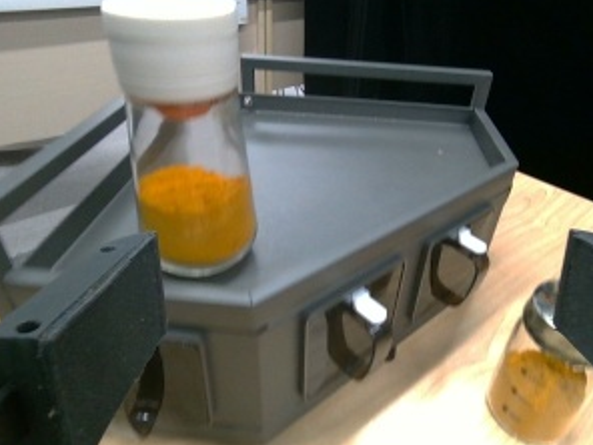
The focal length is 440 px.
1. What's the distance to the surface at (137, 309) from the camera position (meters)?
Looking through the camera, the surface at (137, 309) is about 0.09 meters away.
2. What's the distance to the surface at (281, 415) from the camera position (meters)?
Looking through the camera, the surface at (281, 415) is about 0.26 meters away.
3. What's the distance to the surface at (43, 31) from the camera position (meters)?
Looking through the camera, the surface at (43, 31) is about 1.35 meters away.
4. What's the distance to the surface at (301, 41) from the camera position (meters)?
Looking through the camera, the surface at (301, 41) is about 1.84 meters away.
5. What's the distance to the surface at (185, 171) from the camera position (meters)?
Looking through the camera, the surface at (185, 171) is about 0.21 meters away.
